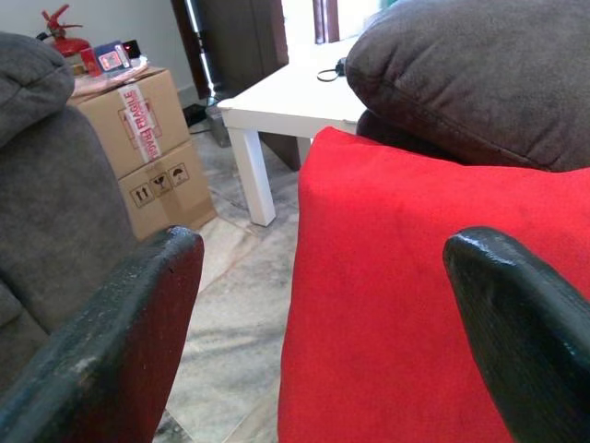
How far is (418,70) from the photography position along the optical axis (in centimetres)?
30.7

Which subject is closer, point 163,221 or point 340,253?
point 340,253

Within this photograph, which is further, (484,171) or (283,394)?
(283,394)

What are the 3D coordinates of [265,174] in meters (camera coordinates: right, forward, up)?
(-0.078, 0.946, 0.116)

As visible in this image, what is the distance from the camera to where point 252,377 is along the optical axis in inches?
27.68

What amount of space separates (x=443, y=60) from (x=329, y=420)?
1.033 feet

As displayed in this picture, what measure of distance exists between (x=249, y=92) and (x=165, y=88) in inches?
7.61

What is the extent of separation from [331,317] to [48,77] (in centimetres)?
48.3

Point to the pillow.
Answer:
[406, 304]

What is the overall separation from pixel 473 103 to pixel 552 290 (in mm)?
257

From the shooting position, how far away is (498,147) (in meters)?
0.28

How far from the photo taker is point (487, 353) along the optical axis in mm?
80

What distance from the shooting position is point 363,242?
0.29 m

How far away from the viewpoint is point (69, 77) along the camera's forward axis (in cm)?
53.1

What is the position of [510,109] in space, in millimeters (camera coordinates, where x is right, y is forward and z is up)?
(156, 273, 82)

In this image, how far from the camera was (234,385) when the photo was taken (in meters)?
0.70

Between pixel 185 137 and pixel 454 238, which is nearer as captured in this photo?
pixel 454 238

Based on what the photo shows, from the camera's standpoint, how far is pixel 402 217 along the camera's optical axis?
10.86 inches
